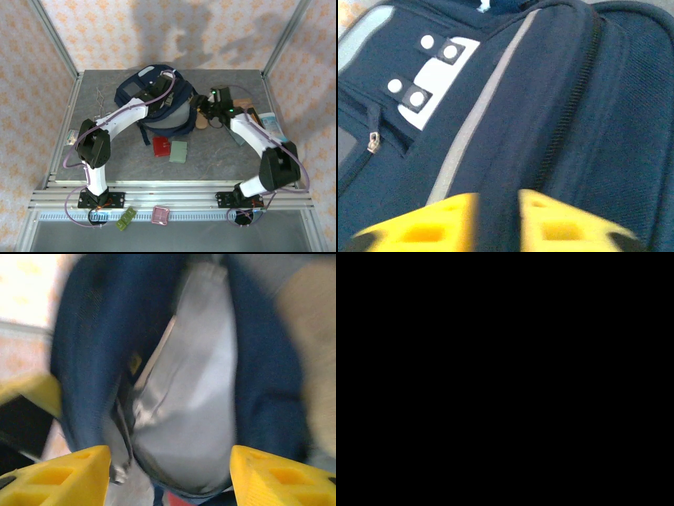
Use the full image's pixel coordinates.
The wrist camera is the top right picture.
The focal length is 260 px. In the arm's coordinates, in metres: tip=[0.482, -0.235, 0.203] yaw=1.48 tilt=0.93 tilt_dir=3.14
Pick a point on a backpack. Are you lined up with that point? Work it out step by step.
Backpack: pixel (561, 95)
Spot straight below the gripper: (494, 205)
Offset right in the picture ≈ 0.029 m
Offset up in the picture ≈ 0.044 m
Picture right, in the arm's axes = (cos(yaw), sin(yaw)) = (cos(1.48), sin(1.48)) = (0.091, 0.996)
Picture up, in the arm's axes = (-sin(yaw), cos(yaw)) = (-0.996, 0.091)
Move = offset right * picture right + offset up * picture up = 0.029 * (0.091, 0.996) + 0.044 * (-0.996, 0.091) = (-0.041, 0.033) m
Target = tip + move = (0.482, -0.235) + (-0.041, 0.033) = (0.441, -0.202) m
Distance to move = sqrt((-0.041)^2 + 0.033^2) = 0.053 m
Lined up (within 0.02 m)? 0.053 >= 0.02, so no
